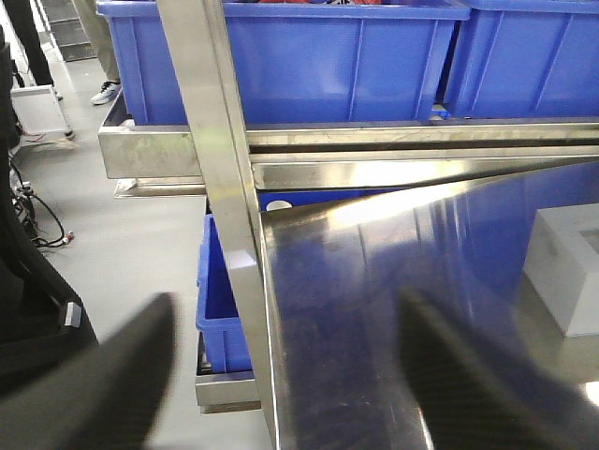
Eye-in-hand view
Does pixel (128, 412) appear deeper in the image than pixel (443, 77)? Answer in JSON.

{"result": false}

Does pixel (256, 233) appear deeper in the image than pixel (124, 330)? Answer in JSON.

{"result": true}

Does pixel (345, 57) appear deeper in the image than pixel (112, 224)? Answer in JSON.

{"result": false}

Tell me how far into the scene pixel (521, 176) sits, measured from the camera. Give it in inches. Answer in JSON.

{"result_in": 25.0}

So how far is pixel (124, 330) from pixel (521, 176) (inches)? Answer in JSON.

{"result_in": 25.3}

